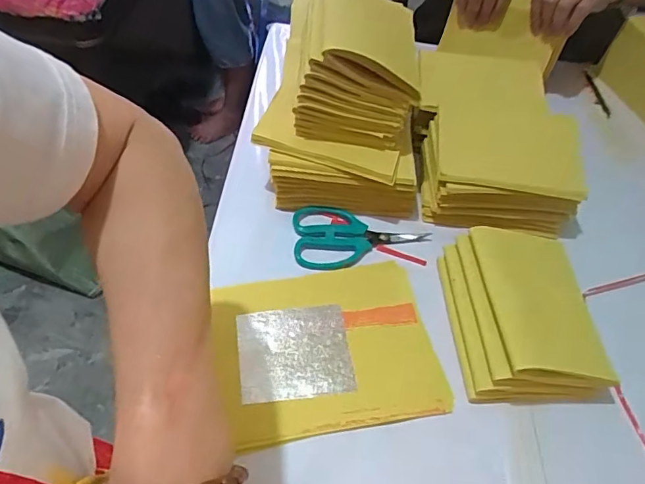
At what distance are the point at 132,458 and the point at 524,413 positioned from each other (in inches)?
14.56

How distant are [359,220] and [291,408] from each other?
23.4 cm

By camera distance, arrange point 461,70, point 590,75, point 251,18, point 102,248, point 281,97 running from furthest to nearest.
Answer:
point 251,18
point 590,75
point 461,70
point 281,97
point 102,248

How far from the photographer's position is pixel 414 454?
0.427 m

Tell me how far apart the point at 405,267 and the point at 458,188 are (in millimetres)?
108

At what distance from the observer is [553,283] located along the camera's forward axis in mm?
494

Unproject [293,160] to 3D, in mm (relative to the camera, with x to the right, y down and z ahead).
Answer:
(-32, -89, 533)

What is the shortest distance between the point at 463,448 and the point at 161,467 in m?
0.308

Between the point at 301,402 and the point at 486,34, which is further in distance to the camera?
the point at 486,34

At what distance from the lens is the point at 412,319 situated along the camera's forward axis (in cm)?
49.8

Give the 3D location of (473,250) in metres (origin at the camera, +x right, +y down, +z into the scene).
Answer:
(0.161, 0.009, 0.524)

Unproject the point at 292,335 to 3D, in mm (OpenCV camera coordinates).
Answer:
(-29, 90, 473)

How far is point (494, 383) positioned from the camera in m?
0.434

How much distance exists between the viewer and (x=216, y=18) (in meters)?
1.640

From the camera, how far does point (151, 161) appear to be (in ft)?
0.901

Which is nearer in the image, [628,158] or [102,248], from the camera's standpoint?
[102,248]

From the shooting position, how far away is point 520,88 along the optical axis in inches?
28.02

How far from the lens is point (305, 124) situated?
53.6 cm

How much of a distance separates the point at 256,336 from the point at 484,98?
0.512 m

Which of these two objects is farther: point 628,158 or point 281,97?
point 628,158

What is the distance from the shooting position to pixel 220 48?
174.5 centimetres

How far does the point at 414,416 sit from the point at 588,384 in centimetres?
16.0

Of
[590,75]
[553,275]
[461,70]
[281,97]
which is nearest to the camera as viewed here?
[553,275]
